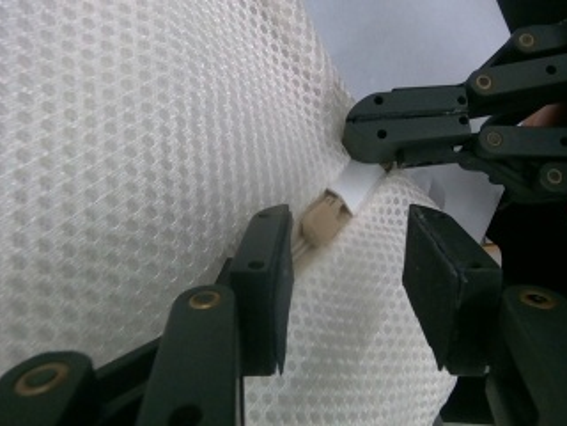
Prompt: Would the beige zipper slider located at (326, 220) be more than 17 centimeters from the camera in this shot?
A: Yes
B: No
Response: B

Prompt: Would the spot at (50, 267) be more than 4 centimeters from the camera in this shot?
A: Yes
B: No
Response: A

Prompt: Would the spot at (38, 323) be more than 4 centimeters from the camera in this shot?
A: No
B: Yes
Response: B

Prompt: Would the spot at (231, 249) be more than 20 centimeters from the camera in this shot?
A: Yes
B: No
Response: B

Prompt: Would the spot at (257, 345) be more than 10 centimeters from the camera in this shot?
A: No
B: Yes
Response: A

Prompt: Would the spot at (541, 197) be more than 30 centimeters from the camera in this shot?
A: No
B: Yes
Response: A

